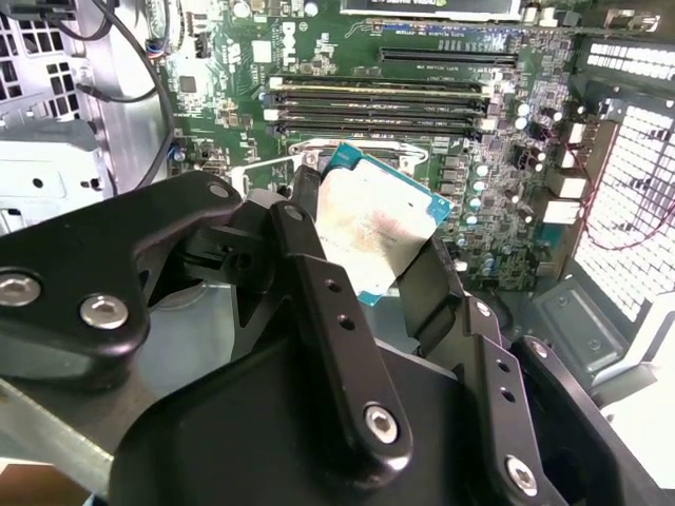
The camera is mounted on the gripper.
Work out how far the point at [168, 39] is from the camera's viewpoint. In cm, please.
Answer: 27.5
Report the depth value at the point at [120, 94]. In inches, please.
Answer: 12.0
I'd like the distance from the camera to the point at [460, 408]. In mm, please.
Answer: 87
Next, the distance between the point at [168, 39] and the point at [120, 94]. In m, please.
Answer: 0.061
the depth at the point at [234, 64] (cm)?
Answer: 28.3
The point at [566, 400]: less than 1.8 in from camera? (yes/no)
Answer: No.
